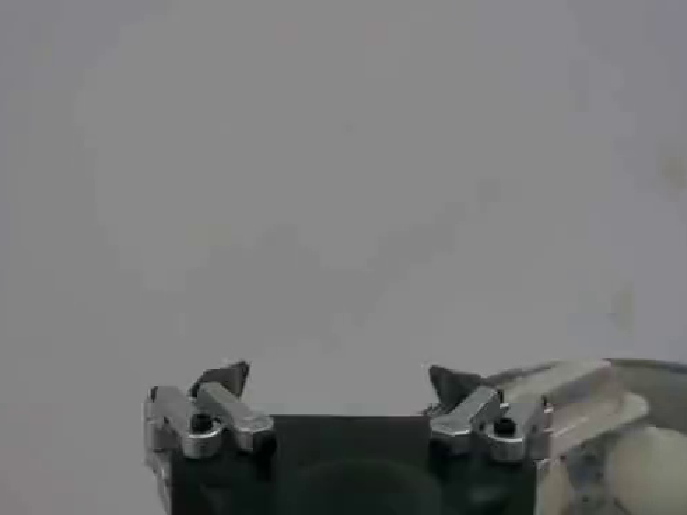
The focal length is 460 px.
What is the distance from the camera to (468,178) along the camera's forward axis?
597mm

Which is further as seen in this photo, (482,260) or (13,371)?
(482,260)

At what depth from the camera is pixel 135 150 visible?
48.7 cm

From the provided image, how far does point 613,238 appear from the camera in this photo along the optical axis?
2.219 ft

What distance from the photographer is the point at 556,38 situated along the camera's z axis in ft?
2.03

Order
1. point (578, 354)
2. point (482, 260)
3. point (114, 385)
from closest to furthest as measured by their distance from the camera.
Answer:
point (114, 385)
point (482, 260)
point (578, 354)

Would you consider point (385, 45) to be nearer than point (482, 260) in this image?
Yes

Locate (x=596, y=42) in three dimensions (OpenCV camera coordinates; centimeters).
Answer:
(34.1, -29.0, 64.0)

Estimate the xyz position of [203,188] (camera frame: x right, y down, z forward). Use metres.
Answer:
(-0.158, -0.078, 0.510)

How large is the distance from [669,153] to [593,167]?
14.2 cm

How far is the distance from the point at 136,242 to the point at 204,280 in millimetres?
86

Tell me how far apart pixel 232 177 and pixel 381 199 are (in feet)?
0.59

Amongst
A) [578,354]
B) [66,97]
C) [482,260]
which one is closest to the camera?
[66,97]

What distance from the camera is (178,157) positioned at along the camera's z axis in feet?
1.64

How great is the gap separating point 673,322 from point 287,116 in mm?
663

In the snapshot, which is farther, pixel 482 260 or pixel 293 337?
pixel 482 260

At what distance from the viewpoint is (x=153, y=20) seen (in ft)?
1.58

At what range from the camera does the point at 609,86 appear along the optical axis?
65.2cm

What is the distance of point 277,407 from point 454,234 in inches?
12.29

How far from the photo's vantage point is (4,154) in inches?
17.88

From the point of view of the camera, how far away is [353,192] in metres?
0.56

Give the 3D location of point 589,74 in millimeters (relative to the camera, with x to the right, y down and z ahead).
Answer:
(331, -246, 639)

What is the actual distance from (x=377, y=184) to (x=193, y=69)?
0.24 meters
